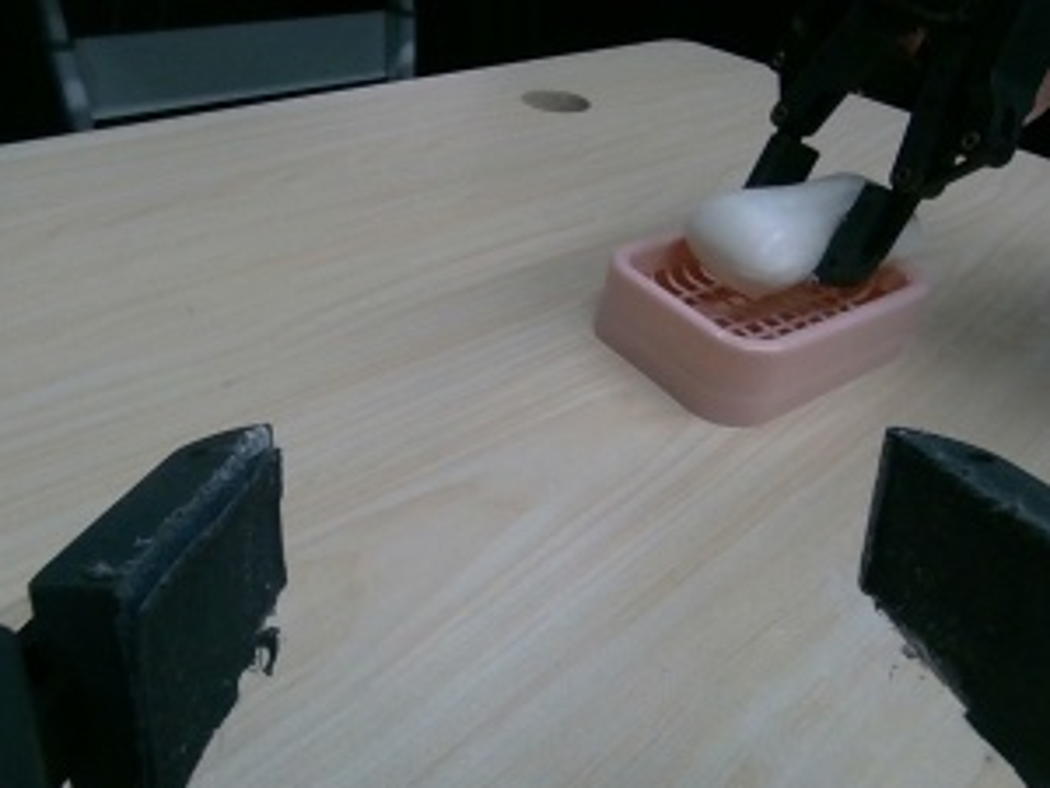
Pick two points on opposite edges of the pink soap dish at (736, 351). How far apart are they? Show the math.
Actual size ≈ 12.6 cm
Opposite edges: (596, 317), (895, 354)
Size in the image = √((895 − 596)² + (354 − 317)²) = 301 px
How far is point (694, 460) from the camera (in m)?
0.27
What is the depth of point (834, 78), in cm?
28.8
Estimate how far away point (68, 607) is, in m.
0.06
